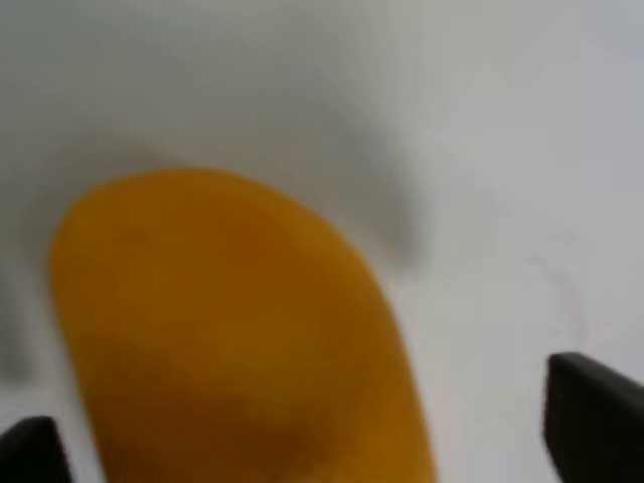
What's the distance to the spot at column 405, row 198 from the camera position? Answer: about 16 centimeters
